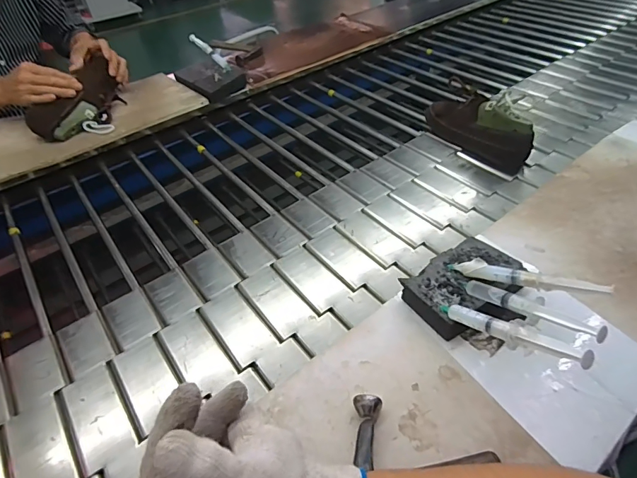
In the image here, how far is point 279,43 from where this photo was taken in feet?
4.05

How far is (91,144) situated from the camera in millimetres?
880

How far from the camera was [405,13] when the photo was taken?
2045 mm

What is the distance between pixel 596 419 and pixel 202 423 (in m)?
0.37

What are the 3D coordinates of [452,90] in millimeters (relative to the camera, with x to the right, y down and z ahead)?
(349, -385, 1058)

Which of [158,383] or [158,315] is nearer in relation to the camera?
[158,383]

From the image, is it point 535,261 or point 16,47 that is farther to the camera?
point 16,47

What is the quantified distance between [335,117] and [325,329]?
2.049ft

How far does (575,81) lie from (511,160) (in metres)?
0.45

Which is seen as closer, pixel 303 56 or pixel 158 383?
pixel 158 383

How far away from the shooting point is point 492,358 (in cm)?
44.1

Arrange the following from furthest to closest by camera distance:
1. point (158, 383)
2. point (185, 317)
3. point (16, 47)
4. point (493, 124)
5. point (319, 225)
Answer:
point (16, 47), point (493, 124), point (319, 225), point (185, 317), point (158, 383)

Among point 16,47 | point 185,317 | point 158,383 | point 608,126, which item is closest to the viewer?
point 158,383

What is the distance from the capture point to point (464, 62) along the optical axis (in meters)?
1.19

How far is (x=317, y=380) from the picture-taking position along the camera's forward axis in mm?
436

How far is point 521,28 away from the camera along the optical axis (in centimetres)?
135.6

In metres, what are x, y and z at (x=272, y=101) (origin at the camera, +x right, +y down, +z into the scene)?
(-0.120, -0.359, 1.063)

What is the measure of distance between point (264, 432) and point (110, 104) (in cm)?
88.0

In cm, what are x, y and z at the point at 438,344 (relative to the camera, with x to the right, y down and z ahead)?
(13.5, 11.9, 45.7)

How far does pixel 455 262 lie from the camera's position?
499 millimetres

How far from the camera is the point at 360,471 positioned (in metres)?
0.29

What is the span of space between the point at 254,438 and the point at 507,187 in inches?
25.42

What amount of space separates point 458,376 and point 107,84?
3.074 feet
